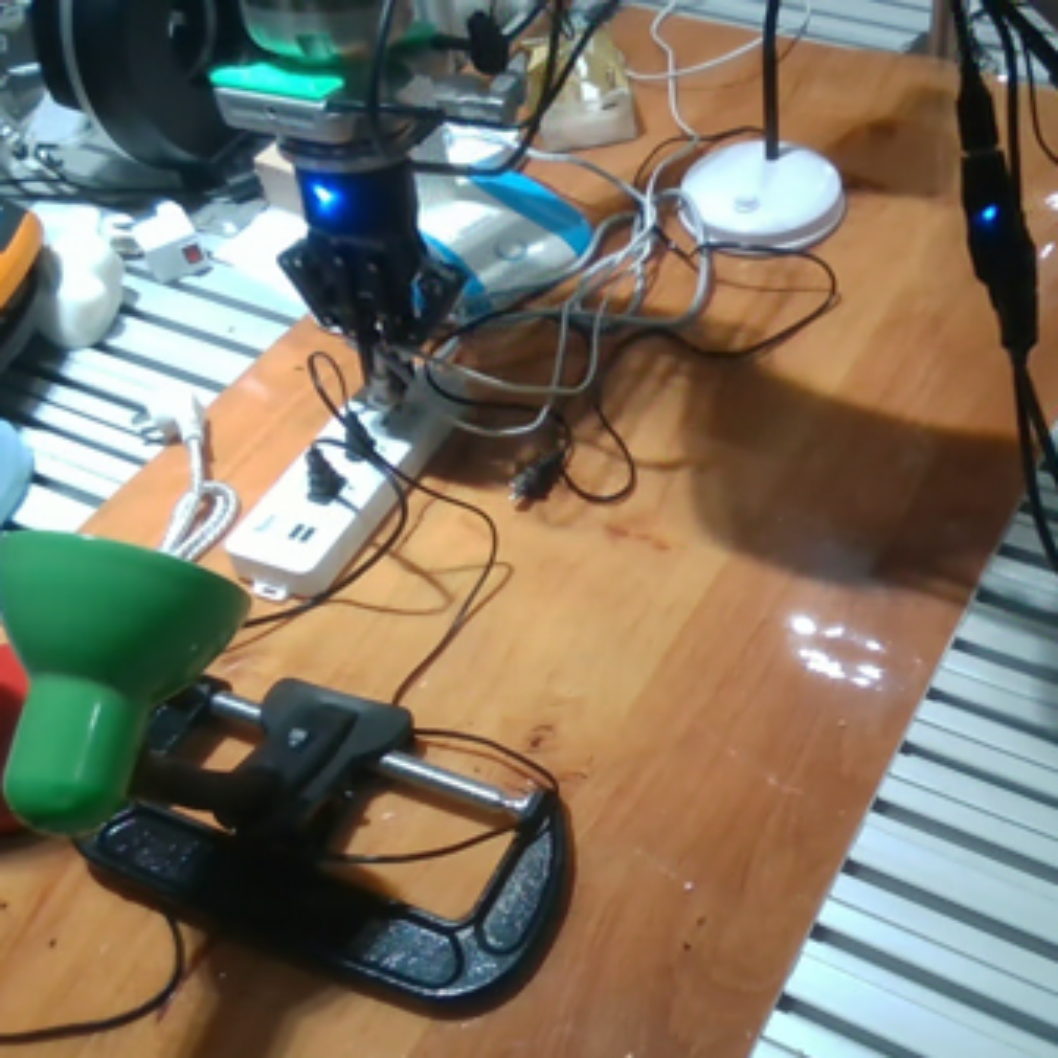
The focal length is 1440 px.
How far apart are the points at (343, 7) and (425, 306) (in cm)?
20.2
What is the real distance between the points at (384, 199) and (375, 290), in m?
0.07
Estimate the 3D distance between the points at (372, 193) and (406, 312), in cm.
10.7
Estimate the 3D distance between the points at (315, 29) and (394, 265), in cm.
16.6
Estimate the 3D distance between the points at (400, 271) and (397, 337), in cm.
5.2
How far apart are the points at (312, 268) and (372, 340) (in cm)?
6.4
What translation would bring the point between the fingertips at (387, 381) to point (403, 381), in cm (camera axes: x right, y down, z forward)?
1.5, 0.2, -1.5
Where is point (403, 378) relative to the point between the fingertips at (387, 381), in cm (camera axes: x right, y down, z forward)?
1.5, 0.0, -1.6
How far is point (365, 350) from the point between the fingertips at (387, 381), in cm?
2.8
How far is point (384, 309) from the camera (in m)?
0.98
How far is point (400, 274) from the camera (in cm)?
96.2
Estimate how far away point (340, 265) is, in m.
0.96
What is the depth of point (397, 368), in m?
1.01
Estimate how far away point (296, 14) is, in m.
0.83
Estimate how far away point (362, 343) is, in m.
1.02
